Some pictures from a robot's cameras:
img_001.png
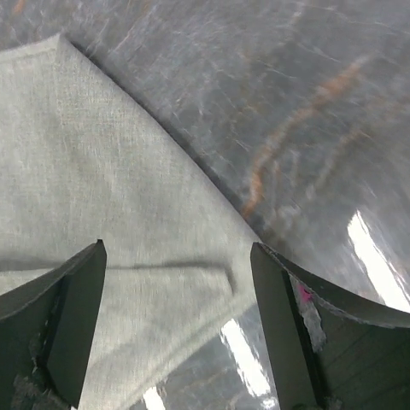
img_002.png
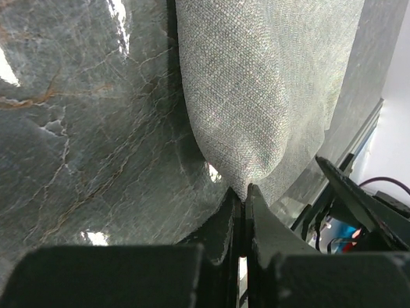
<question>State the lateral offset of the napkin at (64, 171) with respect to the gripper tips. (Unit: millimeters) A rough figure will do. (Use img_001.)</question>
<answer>left 97mm</answer>
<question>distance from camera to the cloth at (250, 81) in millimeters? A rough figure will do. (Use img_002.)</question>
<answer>138mm</answer>
